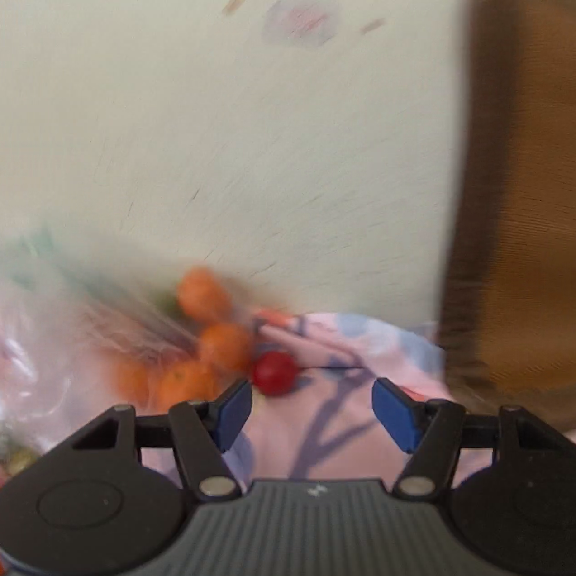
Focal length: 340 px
distance from camera to the small red fruit?
A. 18.9 cm B. 9.8 cm
Answer:
A. 18.9 cm
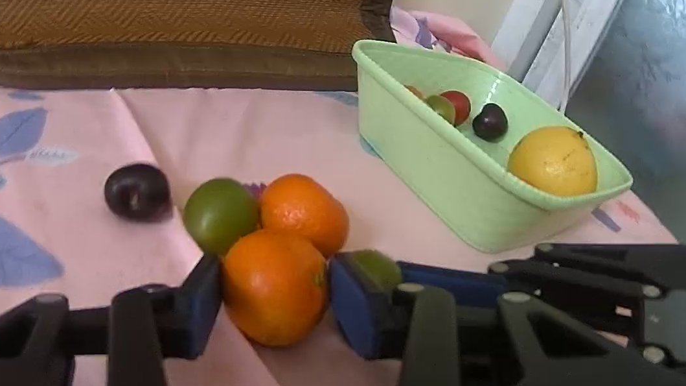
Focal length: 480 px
distance from camera to the green fruit?
A. 38.9 cm B. 17.7 cm
Answer:
B. 17.7 cm
